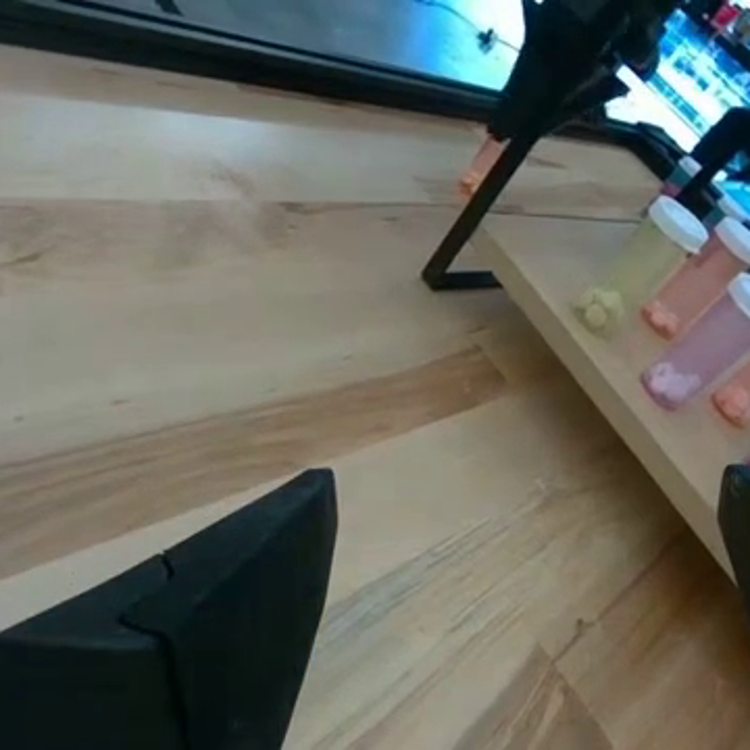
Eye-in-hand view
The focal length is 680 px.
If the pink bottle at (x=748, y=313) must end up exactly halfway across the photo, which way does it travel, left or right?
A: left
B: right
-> A
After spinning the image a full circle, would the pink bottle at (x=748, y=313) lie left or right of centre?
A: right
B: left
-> A
